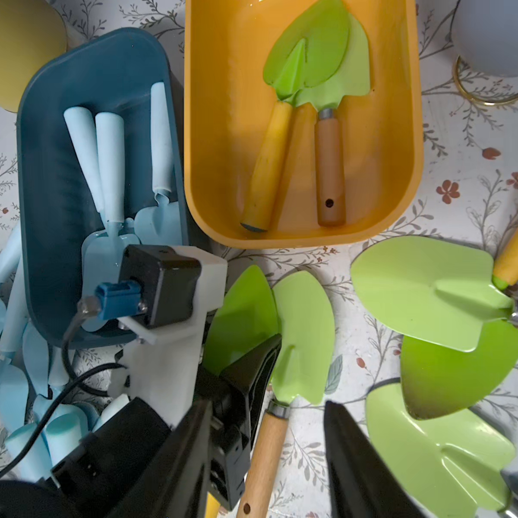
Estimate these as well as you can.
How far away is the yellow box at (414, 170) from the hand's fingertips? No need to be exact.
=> 155 mm.
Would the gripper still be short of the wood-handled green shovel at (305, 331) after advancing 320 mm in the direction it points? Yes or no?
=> No.
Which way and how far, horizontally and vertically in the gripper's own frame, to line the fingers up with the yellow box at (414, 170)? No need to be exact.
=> Right 86 mm, then up 52 mm.
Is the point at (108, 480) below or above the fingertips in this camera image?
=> Below.
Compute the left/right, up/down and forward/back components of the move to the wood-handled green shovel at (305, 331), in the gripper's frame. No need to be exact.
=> Right 27 mm, then down 77 mm, then forward 131 mm.
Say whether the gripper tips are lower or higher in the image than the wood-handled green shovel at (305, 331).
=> Lower.
